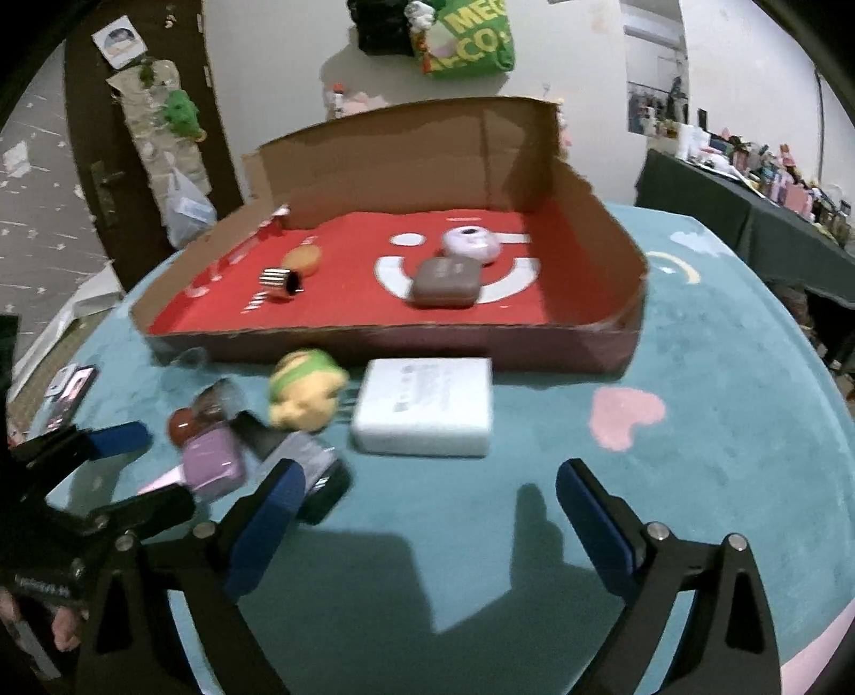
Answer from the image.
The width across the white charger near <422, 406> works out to 59 millimetres.
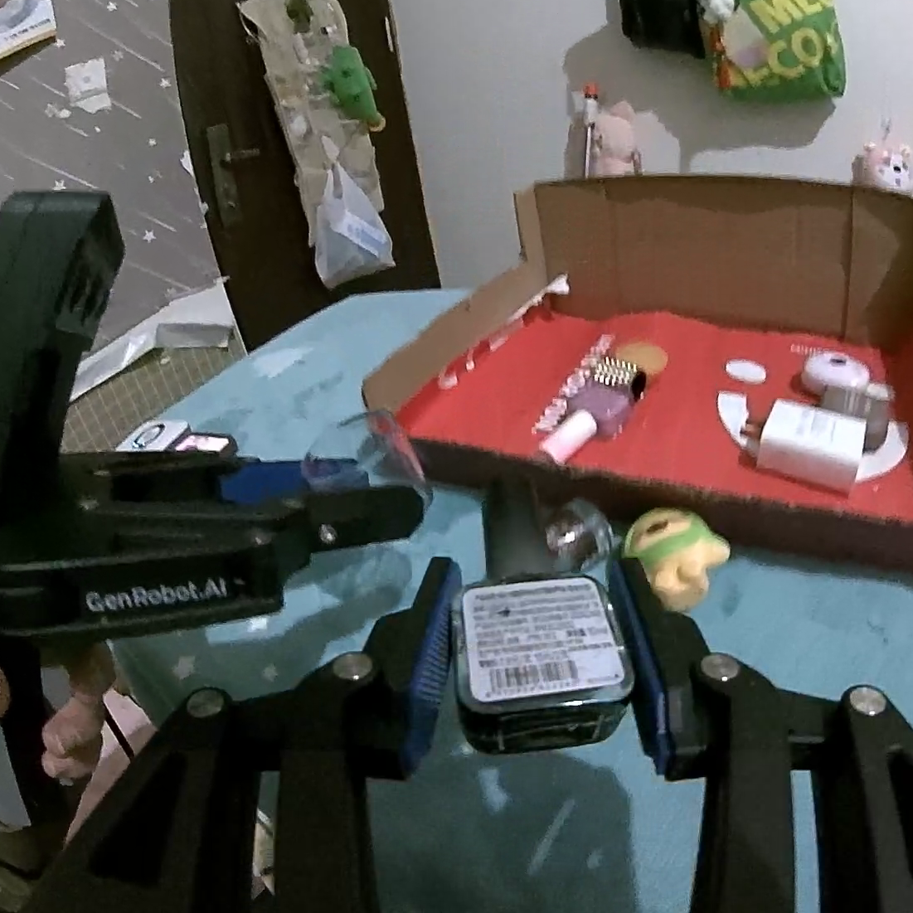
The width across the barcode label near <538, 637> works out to 28 millimetres.
